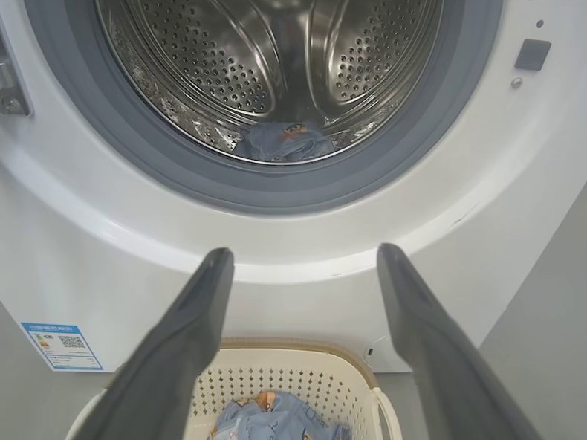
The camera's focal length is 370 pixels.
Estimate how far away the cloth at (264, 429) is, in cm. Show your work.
Actual size ≈ 15.4 cm
Edge pixels: (212, 429), (348, 429)
Size in pixels = 348 − 212 = 136 px
Distance = focal length × actual size ÷ size in pixels = 370 × 15.4 ÷ 136 = 41.9 cm
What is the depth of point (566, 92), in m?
0.274
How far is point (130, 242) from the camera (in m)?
0.336
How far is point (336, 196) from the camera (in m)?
0.338
